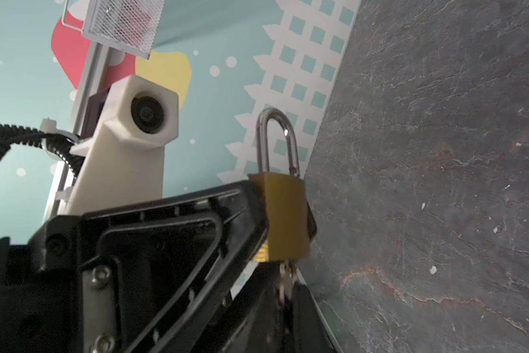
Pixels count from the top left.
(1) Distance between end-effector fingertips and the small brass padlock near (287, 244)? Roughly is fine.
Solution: 0.02 meters.
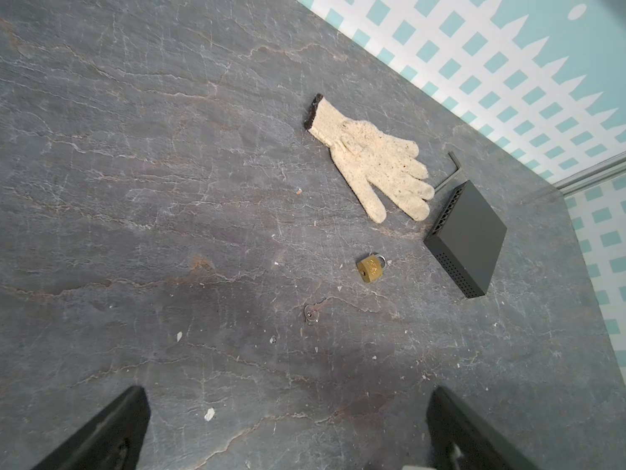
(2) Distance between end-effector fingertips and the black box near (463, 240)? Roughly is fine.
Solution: 0.40 meters.
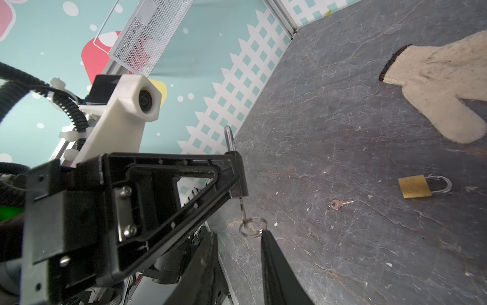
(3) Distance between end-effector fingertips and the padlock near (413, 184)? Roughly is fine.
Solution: 0.24 meters.
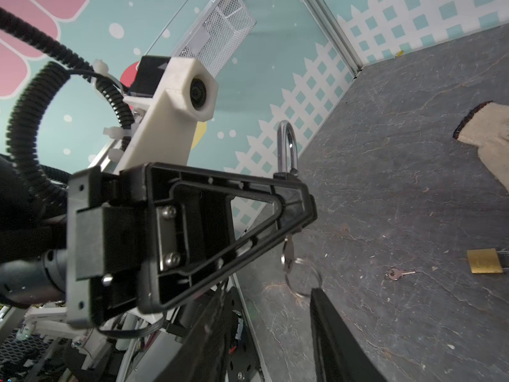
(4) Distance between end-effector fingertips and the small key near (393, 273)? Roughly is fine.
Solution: 0.27 meters.
